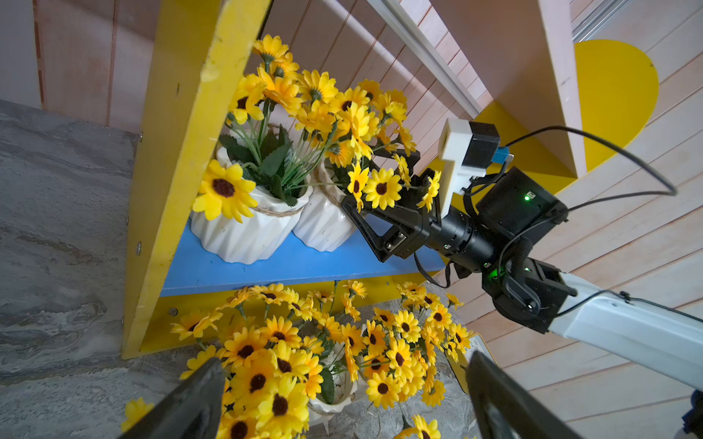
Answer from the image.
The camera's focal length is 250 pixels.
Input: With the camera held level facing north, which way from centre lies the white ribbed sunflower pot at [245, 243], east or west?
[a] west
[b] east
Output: a
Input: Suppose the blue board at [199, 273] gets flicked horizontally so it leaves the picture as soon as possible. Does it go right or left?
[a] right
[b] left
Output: b
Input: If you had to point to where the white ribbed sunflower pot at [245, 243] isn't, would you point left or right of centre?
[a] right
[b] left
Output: a
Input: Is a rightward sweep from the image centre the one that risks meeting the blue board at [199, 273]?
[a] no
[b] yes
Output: a
